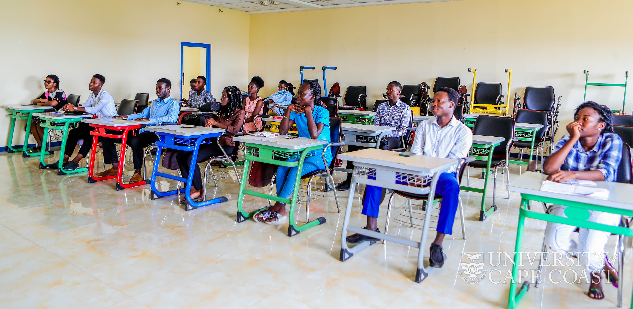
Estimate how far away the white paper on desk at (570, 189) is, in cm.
208.4
